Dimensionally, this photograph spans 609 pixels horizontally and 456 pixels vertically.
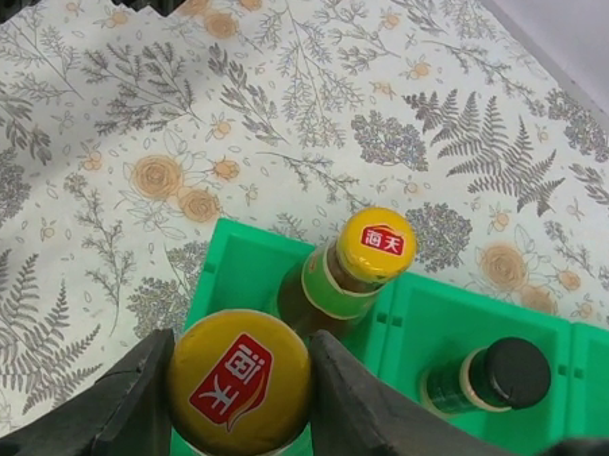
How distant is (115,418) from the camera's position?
3.24 inches

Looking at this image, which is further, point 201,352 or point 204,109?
point 204,109

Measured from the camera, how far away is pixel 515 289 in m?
0.49

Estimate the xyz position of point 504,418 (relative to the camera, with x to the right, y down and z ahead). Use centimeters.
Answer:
(13.8, 13.3, 41.3)

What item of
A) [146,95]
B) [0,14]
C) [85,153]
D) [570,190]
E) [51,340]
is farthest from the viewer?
[570,190]

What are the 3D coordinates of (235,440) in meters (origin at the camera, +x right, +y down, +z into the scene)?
(-0.014, 0.044, 0.117)

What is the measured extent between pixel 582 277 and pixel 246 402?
45.5 centimetres

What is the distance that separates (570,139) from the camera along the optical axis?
55.9cm

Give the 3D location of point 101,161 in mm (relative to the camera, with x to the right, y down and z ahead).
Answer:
(-160, -53, 450)

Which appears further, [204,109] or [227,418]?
[204,109]

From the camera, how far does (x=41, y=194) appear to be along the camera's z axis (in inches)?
16.86

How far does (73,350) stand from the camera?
1.280ft

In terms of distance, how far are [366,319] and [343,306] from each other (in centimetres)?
8.2

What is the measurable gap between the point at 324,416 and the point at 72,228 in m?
0.36

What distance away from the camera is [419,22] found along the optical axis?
57.4 centimetres

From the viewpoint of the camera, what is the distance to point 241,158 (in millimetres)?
477

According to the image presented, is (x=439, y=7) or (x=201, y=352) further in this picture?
(x=439, y=7)

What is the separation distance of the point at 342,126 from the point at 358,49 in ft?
0.28

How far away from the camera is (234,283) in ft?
1.31

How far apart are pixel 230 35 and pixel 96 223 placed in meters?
0.21

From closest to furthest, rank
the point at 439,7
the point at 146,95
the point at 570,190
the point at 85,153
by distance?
1. the point at 85,153
2. the point at 146,95
3. the point at 570,190
4. the point at 439,7

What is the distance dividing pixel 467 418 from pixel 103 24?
43.4cm

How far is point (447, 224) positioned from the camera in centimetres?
49.6
